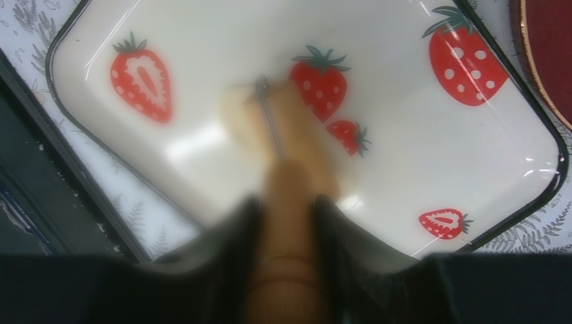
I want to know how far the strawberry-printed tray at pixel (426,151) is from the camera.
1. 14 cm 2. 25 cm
2

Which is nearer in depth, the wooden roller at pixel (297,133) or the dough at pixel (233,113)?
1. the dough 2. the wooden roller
2

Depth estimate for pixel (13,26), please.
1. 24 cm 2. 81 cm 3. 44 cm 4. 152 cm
1

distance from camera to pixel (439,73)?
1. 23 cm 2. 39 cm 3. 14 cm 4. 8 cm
1

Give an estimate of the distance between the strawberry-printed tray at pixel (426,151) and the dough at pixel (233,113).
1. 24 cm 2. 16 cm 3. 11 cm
2

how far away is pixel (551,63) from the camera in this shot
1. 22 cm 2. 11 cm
1

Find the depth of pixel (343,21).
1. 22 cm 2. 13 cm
1

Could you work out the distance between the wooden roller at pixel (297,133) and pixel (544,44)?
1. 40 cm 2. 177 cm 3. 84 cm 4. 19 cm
4

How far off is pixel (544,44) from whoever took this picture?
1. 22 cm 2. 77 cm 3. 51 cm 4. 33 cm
1

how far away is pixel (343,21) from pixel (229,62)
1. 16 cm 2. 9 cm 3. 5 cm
2

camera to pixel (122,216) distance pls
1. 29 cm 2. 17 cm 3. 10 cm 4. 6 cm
1

